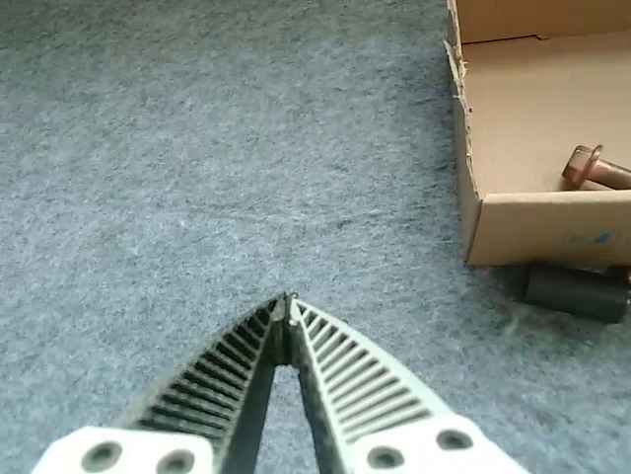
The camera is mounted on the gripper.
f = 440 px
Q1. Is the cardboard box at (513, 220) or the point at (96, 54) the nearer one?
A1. The cardboard box at (513, 220)

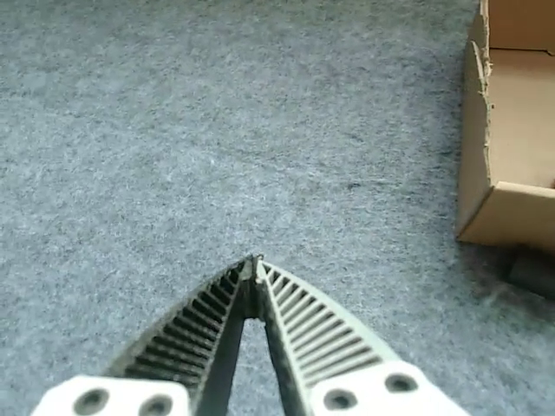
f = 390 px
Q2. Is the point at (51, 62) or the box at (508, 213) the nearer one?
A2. The box at (508, 213)

